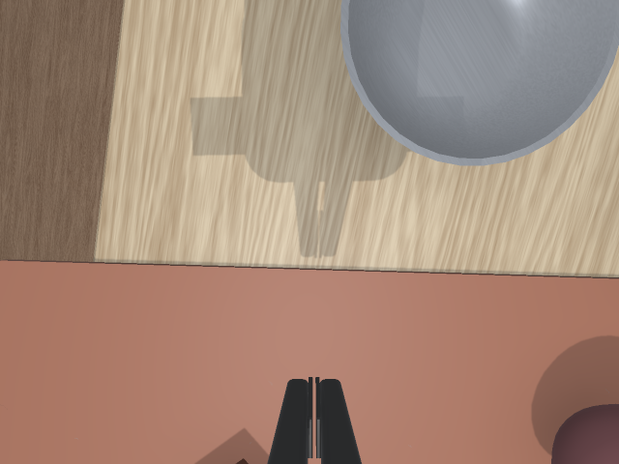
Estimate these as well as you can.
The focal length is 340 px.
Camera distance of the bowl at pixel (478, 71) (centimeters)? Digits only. 15.8
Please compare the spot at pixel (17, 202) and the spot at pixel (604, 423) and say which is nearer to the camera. spot at pixel (604, 423)
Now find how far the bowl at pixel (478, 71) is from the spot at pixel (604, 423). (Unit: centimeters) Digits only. 17.1
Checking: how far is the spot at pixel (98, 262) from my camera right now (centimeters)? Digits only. 17.3
